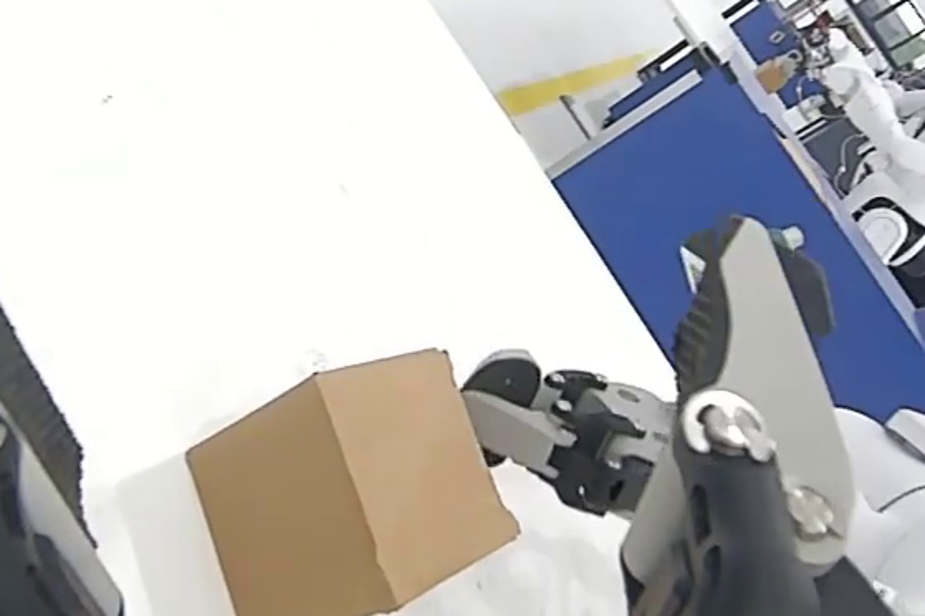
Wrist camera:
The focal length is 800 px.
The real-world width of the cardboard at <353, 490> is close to 4.3 inches.
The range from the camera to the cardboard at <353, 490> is 10.6 inches.
